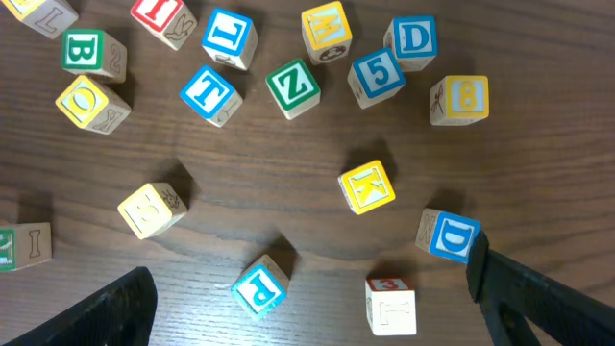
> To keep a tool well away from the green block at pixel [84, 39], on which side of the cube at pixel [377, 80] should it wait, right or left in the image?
right
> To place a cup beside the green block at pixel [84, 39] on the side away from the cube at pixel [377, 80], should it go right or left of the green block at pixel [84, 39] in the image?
left
